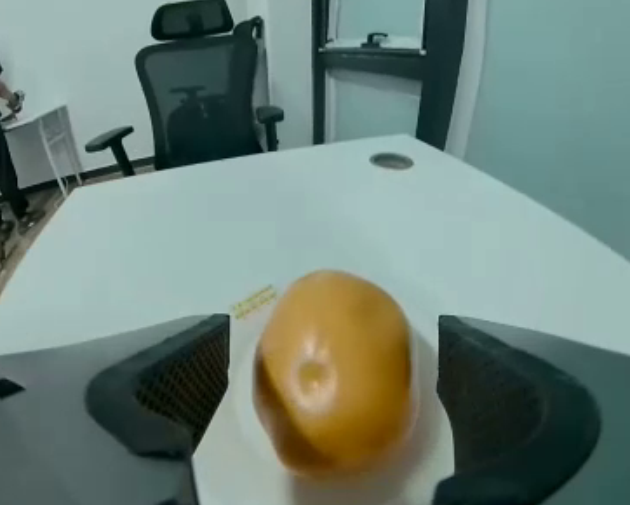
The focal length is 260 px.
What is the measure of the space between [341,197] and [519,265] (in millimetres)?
210

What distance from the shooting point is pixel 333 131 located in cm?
154.0

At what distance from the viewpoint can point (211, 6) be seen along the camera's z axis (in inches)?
29.93

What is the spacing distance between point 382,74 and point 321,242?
97.5cm

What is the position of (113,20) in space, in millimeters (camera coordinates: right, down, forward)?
(-1691, -1718, 1283)

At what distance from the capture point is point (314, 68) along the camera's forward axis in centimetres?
129.3

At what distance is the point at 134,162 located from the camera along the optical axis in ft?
6.932

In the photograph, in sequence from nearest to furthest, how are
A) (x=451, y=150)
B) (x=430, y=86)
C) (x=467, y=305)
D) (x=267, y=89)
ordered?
(x=467, y=305), (x=430, y=86), (x=451, y=150), (x=267, y=89)

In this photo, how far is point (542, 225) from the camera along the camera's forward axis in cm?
26.1

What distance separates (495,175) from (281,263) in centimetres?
78.3

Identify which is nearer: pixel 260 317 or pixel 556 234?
pixel 260 317

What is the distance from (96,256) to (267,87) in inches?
58.39

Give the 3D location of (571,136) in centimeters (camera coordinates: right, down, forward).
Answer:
(63.1, -24.4, 43.0)

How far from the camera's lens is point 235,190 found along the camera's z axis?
0.333m

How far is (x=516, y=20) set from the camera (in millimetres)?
395

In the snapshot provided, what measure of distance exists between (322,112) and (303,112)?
0.409ft

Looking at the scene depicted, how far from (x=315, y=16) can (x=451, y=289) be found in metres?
1.584

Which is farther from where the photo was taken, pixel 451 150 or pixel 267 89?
pixel 267 89

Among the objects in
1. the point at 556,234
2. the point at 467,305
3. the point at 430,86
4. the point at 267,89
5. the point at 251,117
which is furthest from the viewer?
the point at 267,89

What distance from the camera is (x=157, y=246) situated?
0.819 feet

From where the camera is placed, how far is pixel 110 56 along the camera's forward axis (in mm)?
1464

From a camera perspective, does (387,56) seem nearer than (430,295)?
No

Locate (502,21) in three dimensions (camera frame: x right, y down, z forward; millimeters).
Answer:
(516, -597, 430)
